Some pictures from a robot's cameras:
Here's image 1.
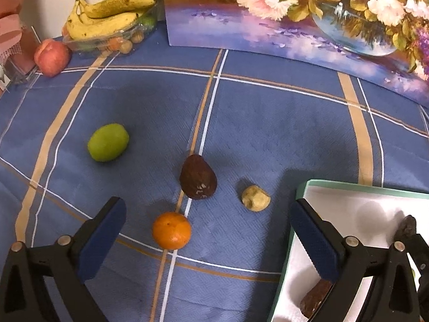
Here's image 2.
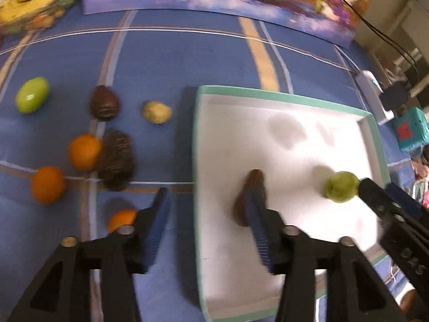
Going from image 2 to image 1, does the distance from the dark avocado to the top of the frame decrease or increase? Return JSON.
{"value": "increase"}
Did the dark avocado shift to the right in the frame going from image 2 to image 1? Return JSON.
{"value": "yes"}
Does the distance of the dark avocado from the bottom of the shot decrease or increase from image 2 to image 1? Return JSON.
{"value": "decrease"}
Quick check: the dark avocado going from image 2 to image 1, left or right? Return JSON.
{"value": "right"}
